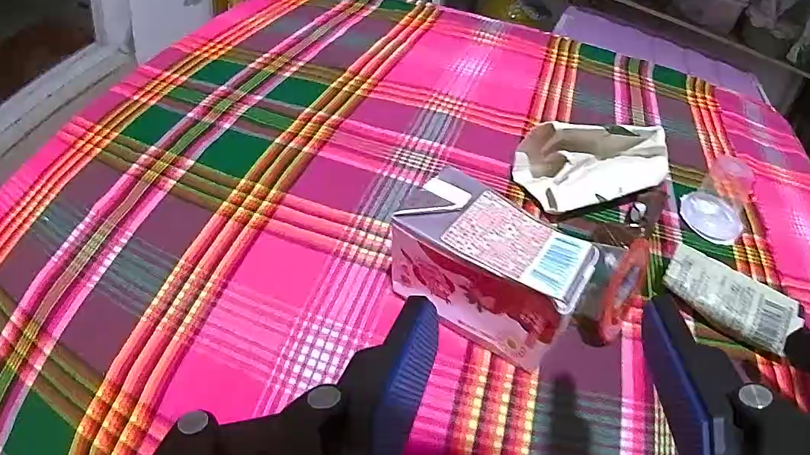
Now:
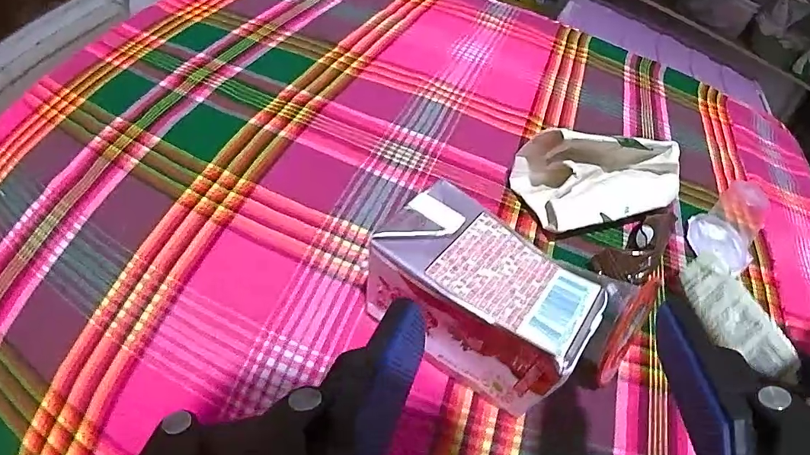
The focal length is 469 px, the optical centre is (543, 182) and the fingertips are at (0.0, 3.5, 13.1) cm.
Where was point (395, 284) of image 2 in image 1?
[416, 256]
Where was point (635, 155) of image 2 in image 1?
[625, 142]
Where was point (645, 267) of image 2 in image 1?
[639, 236]
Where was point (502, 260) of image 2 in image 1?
[505, 227]
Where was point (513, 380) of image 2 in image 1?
[523, 333]
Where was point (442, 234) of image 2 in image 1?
[452, 208]
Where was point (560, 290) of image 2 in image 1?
[556, 248]
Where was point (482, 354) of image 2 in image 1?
[495, 313]
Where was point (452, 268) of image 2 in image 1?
[462, 234]
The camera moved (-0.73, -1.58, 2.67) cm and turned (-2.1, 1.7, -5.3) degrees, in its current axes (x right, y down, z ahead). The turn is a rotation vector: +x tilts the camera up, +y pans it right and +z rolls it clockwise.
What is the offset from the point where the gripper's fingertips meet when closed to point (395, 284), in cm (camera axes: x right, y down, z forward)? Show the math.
Same point in image 1: (416, 256)
Lens distortion: small
Without the rotation = (416, 256) rotated by (2.1, -1.7, 5.3) degrees = (396, 226)
Disparity in y = 226 - 284 = -58 px
Pixels from centre = 226 - 182 = 44 px
Depth = (focal length * move down - pixels from centre * move ahead) / disparity = (469 * (-1.58) - 44 * 2.67) / (-58) = (-741.02 - 117.48) / (-58) = -858.5 / (-58) = 14.8 cm
Right of the camera ≈ -4.9 cm
Down from the camera ≈ 3.4 cm
From the fingertips = (right, down, depth) - fingertips = (-4.9, 3.4, 14.8) - (0.0, 3.5, 13.1) = (-4.9, -0.1, 1.7) cm
Between the fingers? no
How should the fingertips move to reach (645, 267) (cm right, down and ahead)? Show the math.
Same point in image 1: (639, 236)
Lens distortion: small
Without the rotation = (639, 236) rotated by (2.1, -1.7, 5.3) degrees = (620, 226)
Disparity in y = 226 - 267 = -41 px
Pixels from centre = 226 - 182 = 44 px
Depth = (focal length * move down - pixels from centre * move ahead) / disparity = (469 * (-1.58) - 44 * 2.67) / (-41) = (-741.02 - 117.48) / (-41) = -858.5 / (-41) = 20.9 cm
Right of the camera ≈ 4.7 cm
Down from the camera ≈ 3.9 cm
From the fingertips = (right, down, depth) - fingertips = (4.7, 3.9, 20.9) - (0.0, 3.5, 13.1) = (4.7, 0.4, 7.8) cm
Between the fingers? no
